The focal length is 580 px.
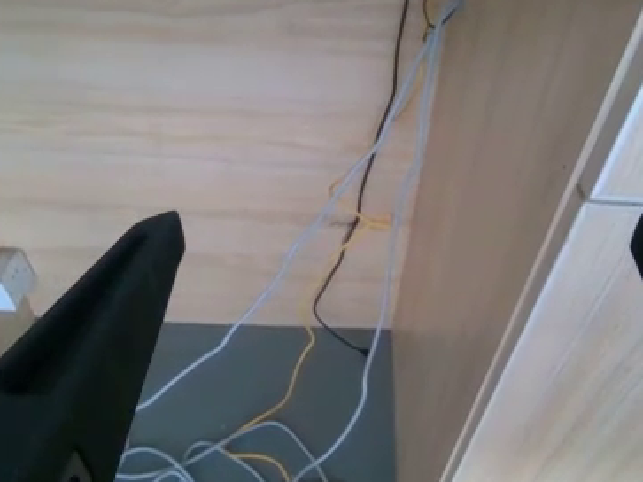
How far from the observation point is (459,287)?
0.620 meters

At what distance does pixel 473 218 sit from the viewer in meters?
0.574

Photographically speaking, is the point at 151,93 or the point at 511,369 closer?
the point at 511,369

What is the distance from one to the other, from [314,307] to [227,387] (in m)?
0.216

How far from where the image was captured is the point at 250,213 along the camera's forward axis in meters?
1.001

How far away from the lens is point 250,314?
1.187 m

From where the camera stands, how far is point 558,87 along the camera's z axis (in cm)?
37.7

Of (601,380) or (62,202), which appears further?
(62,202)

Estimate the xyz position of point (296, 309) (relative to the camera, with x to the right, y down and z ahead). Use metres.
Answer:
(-0.044, 0.135, 1.163)

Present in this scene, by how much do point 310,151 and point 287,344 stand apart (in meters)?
0.426

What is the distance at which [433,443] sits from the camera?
721 mm

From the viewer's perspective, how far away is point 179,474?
1.018 m

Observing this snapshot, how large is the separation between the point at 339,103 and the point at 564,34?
0.493 meters

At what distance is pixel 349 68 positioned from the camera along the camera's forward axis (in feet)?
2.644

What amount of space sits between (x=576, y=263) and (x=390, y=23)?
1.643 ft

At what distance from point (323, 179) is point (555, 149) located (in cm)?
58.3

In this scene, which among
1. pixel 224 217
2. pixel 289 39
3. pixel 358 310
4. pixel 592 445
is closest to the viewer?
pixel 592 445

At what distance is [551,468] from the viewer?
1.835 ft

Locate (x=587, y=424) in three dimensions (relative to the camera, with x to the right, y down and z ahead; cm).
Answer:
(22.8, 15.8, 49.3)

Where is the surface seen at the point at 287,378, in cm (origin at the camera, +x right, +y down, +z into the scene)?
(-5.9, 25.9, 112.0)

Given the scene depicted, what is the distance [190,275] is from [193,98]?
37.4cm

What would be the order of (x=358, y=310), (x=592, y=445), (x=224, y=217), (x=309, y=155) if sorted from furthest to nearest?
(x=358, y=310)
(x=224, y=217)
(x=309, y=155)
(x=592, y=445)
